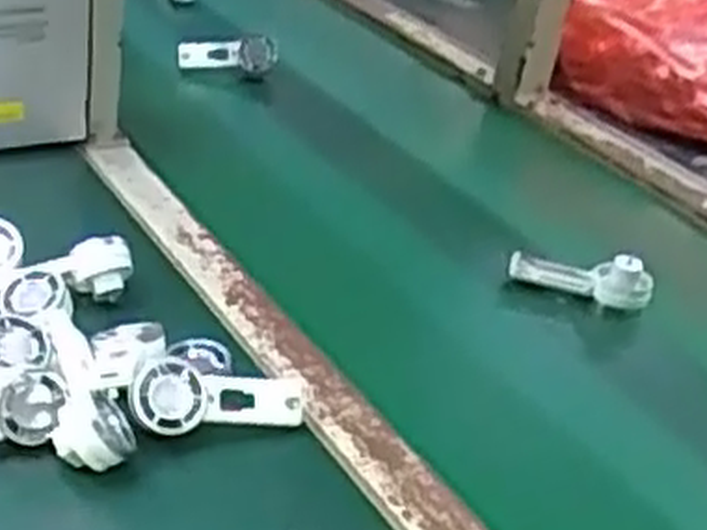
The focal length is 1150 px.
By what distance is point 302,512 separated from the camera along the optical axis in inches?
22.71

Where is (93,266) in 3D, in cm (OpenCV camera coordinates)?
(-15.8, 0.0, 68.9)

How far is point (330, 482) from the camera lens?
1.947 ft

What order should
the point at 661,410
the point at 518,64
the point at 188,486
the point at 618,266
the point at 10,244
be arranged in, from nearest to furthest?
the point at 188,486 < the point at 10,244 < the point at 661,410 < the point at 618,266 < the point at 518,64

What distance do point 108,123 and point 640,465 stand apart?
1.556 feet

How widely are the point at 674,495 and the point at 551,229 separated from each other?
425mm

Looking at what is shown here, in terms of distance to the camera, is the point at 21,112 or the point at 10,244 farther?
the point at 21,112

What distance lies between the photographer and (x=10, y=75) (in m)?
0.833

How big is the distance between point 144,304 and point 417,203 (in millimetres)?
366

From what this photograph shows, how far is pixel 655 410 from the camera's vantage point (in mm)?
753

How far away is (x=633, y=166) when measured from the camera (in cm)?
107.0

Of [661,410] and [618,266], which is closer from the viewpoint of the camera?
[661,410]

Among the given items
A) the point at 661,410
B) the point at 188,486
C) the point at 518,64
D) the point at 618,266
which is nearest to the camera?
the point at 188,486

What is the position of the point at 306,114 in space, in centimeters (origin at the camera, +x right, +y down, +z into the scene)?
(-4.7, -14.0, 110.8)

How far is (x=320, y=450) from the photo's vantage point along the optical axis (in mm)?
607

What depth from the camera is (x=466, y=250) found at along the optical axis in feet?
3.055

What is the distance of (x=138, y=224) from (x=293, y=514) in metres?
0.298

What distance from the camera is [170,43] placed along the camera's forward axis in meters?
1.146

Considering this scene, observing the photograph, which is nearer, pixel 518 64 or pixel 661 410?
pixel 661 410

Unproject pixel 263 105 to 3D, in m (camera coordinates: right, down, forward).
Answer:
(-0.088, -0.151, 1.113)

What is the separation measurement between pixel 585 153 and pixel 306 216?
0.904 feet

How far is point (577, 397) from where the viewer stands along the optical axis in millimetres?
764

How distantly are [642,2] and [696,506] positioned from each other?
2.114 ft
